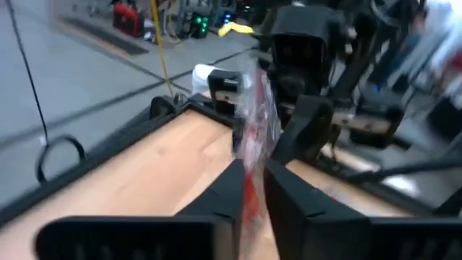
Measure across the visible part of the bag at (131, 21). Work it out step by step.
Real span ≈ 46.6 cm
Edges: (113, 14), (143, 26)
Apparent span = √((143 - 113)² + (26 - 14)²) = 32 px
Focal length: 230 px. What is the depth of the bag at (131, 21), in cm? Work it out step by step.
Depth = focal length · real span / apparent span = 230 · 46.6 / 32 = 334.9 cm
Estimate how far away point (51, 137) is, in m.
1.507
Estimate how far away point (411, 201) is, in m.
0.611
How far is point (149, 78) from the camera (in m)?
2.614
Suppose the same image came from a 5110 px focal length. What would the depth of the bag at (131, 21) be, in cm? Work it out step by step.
Depth = focal length · real span / apparent span = 5110 · 46.6 / 32 = 7441.4 cm
